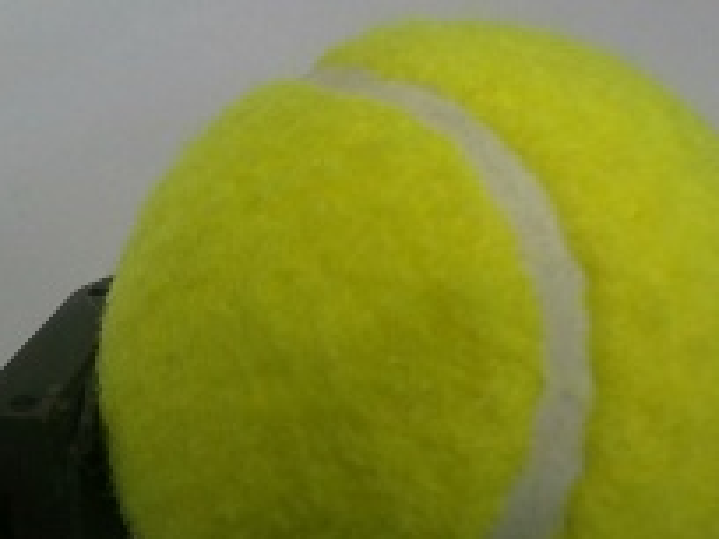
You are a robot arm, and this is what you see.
> is the spot at (x=58, y=364) more distant from the lens than the spot at (x=632, y=294)
True or false?
true
> From where the camera sits, does the fuzzy yellow-green tennis ball at (x=456, y=364) lie nearer than the spot at (x=68, y=65)? True or false?
true
> From where this photo was taken, how far away is the spot at (x=519, y=114) in cm?
4.6
> quick check: the spot at (x=61, y=466) or the spot at (x=111, y=265) closer to cam?
spot at (x=61, y=466)
> I'd like the distance from the camera to the spot at (x=576, y=237). Answer in cm.
4.3
> What's the length of the vector from the spot at (x=61, y=466) to the fuzzy yellow-green tennis ball at (x=456, y=364) in cm?
4.6
